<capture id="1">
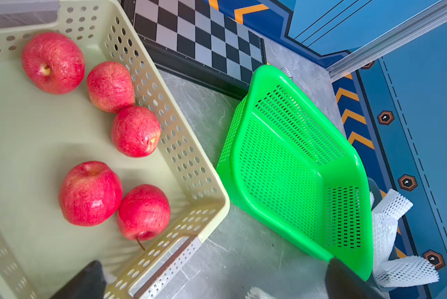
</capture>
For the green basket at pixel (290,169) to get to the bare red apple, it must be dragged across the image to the left.
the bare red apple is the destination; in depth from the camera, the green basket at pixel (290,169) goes closer
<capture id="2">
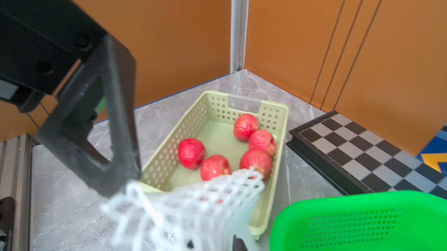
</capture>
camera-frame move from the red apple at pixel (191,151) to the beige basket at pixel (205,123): 2.1 centimeters to the right, 6.3 centimeters up and 13.1 centimeters forward
